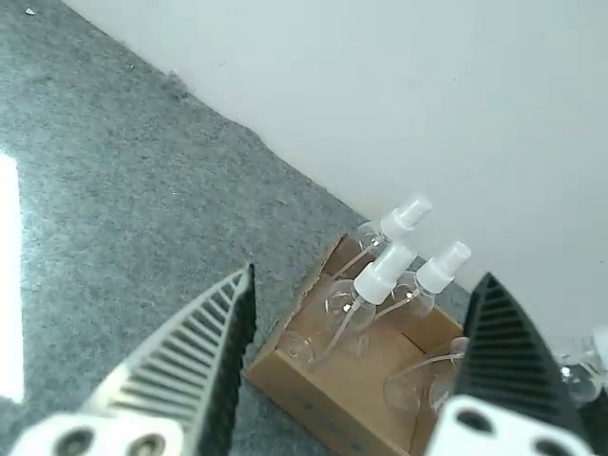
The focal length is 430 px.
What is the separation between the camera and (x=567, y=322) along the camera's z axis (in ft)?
1.86

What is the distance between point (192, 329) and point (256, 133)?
0.45 metres

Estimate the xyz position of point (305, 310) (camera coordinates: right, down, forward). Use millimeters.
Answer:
(3, 77, 406)

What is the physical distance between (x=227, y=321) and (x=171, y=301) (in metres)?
0.26

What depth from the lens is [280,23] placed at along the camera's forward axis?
0.45 meters

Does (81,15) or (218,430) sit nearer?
(218,430)

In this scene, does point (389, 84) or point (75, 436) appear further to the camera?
point (389, 84)

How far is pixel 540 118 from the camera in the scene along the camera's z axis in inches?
16.98

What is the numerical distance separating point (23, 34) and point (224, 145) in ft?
0.74

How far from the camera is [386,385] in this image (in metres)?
0.41

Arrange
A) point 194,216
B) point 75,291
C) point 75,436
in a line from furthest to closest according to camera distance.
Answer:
point 194,216, point 75,291, point 75,436

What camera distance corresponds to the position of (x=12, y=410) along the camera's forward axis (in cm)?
24.9

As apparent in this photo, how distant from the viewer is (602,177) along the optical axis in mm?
447

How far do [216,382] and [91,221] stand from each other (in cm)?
30.2

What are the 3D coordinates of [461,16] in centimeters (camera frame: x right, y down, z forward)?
(14.7, -19.6, 39.9)

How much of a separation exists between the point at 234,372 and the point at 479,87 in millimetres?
419

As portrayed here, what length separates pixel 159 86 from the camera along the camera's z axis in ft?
1.60

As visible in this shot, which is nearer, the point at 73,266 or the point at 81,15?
the point at 73,266

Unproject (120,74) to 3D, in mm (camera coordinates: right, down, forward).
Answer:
(-198, -167, 468)

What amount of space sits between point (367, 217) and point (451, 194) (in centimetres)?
10.7

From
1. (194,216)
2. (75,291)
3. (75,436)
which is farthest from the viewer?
(194,216)

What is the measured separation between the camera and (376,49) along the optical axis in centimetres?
43.6

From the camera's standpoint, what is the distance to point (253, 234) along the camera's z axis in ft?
1.42
